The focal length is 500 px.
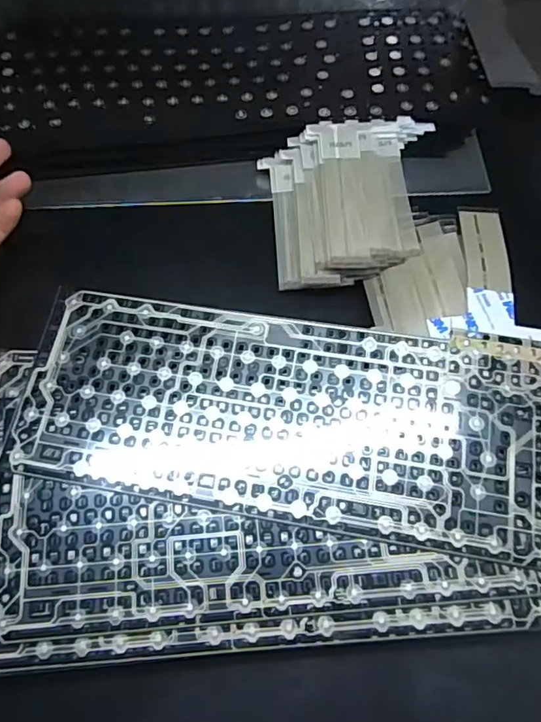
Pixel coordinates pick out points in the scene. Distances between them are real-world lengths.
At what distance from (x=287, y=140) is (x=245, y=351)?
17.9 centimetres

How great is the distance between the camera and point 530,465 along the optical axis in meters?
0.28

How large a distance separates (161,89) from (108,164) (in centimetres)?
7.7

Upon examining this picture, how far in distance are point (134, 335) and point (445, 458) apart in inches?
7.72

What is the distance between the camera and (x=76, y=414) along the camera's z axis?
0.29 meters

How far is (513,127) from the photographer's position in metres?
0.51

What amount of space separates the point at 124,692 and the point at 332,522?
14.2 centimetres

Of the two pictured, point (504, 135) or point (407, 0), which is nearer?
point (407, 0)

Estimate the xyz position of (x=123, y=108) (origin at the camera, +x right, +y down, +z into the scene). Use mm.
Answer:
(-113, -193, 382)

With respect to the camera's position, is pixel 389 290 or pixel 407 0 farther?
pixel 407 0

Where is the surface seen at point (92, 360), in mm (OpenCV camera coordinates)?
(-109, 0, 301)

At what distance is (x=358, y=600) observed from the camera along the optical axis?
26.1 centimetres

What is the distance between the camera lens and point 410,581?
265mm

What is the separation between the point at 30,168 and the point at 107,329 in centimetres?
14.0

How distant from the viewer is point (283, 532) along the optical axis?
0.27 m

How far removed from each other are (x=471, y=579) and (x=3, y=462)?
0.26 meters

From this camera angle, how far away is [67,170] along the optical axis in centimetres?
36.3

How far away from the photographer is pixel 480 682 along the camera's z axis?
273 mm

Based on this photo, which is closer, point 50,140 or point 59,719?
point 59,719

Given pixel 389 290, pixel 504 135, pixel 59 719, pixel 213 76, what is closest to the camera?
pixel 59 719

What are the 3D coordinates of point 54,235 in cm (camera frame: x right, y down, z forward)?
(-23.4, -13.6, 53.4)

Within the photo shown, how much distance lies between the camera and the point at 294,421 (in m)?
0.29

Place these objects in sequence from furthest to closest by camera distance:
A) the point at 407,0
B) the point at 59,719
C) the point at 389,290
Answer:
the point at 407,0
the point at 389,290
the point at 59,719
